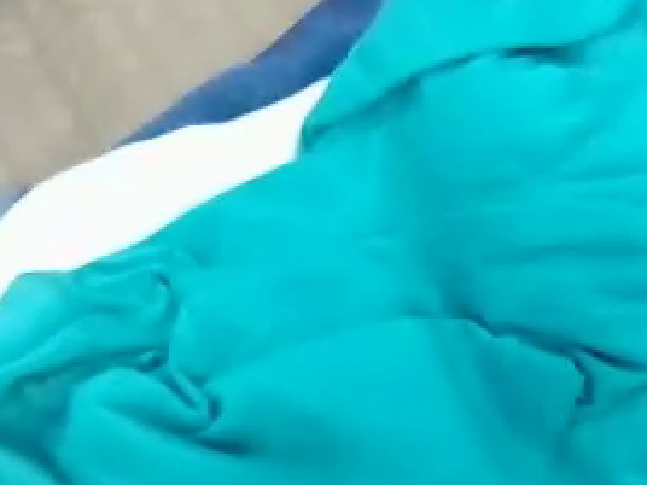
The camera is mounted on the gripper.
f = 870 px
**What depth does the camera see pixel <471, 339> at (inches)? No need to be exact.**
Close to 9in.

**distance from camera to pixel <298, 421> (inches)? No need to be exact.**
It's 9in away.

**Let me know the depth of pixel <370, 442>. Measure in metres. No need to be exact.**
It's roughly 0.22m from the lens.

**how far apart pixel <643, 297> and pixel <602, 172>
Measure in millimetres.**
Around 33mm, point to point.

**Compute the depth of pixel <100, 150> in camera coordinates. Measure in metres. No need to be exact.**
It's about 0.33m away.

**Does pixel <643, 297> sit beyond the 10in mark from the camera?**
nope

